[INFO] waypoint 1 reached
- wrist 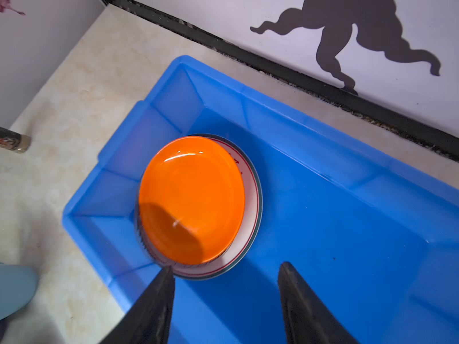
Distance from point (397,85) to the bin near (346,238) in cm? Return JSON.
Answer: {"value_cm": 19.6}
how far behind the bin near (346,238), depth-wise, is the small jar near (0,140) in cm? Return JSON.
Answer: {"value_cm": 13.1}
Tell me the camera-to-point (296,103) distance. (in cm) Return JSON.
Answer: {"value_cm": 29.4}
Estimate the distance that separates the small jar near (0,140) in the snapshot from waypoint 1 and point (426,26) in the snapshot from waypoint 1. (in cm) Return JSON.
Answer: {"value_cm": 68.0}
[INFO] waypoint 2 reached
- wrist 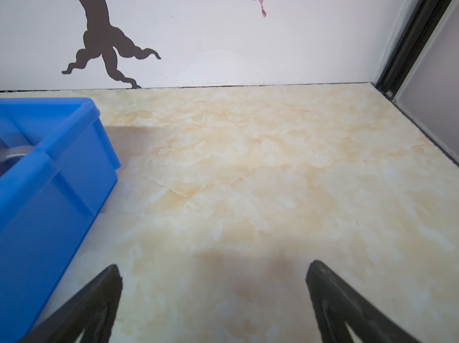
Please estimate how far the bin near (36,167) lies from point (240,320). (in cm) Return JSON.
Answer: {"value_cm": 17.5}
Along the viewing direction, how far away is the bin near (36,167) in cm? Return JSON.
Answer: {"value_cm": 11.8}
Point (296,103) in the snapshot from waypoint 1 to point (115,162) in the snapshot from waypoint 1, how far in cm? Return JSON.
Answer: {"value_cm": 26.8}
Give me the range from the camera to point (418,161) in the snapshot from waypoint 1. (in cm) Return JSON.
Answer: {"value_cm": 24.0}
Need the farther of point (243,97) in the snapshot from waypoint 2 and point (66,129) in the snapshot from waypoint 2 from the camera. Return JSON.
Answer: {"value": "point (243,97) in the snapshot from waypoint 2"}
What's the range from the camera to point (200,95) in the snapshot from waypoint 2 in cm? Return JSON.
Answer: {"value_cm": 38.3}
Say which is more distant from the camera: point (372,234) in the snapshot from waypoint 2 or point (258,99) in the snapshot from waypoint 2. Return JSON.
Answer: {"value": "point (258,99) in the snapshot from waypoint 2"}
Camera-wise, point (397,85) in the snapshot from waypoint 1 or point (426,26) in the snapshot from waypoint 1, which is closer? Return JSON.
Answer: {"value": "point (426,26) in the snapshot from waypoint 1"}
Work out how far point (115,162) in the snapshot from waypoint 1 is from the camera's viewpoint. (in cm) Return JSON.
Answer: {"value_cm": 24.7}
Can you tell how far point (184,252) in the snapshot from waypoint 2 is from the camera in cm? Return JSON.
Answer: {"value_cm": 18.1}
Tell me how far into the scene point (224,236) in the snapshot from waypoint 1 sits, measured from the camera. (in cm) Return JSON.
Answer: {"value_cm": 23.9}
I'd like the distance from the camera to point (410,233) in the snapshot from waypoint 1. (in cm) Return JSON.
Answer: {"value_cm": 22.5}
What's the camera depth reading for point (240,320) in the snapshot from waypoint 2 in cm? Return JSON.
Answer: {"value_cm": 14.9}
